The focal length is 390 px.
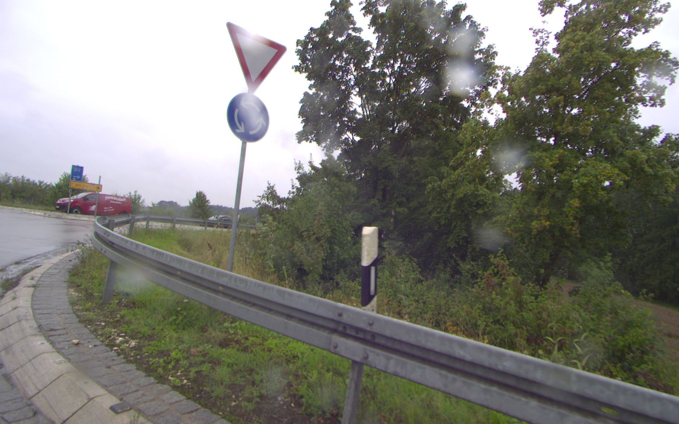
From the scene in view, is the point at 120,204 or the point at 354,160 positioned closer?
the point at 354,160

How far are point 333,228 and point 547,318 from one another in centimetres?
481

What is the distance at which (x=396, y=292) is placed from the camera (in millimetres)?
7619

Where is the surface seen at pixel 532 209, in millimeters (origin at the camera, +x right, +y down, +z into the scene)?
(3693, -40, 7341)

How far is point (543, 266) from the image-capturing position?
9.38 meters

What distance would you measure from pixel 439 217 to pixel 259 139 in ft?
30.8

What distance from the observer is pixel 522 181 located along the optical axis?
27.0ft

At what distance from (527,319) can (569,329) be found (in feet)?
2.47

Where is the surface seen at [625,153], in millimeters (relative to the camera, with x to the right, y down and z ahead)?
(5579, -1109, 7491)

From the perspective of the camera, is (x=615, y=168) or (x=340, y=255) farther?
(x=340, y=255)

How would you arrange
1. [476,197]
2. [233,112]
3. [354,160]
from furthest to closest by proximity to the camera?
1. [354,160]
2. [476,197]
3. [233,112]

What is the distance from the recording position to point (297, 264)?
8.84 m

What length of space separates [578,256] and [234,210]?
5325 cm

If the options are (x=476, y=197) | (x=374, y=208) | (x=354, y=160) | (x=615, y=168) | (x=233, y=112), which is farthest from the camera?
(x=354, y=160)

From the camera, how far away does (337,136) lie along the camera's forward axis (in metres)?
15.7

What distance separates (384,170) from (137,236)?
9.25 metres

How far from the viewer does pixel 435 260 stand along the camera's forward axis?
1523 centimetres

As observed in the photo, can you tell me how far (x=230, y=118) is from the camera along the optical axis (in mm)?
4798

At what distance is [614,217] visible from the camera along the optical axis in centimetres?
859

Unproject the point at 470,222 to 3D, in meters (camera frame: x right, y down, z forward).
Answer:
(4.74, 0.36, 13.92)

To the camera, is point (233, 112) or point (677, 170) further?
point (677, 170)

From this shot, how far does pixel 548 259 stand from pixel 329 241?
4.73 meters

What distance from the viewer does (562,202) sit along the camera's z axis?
314 inches
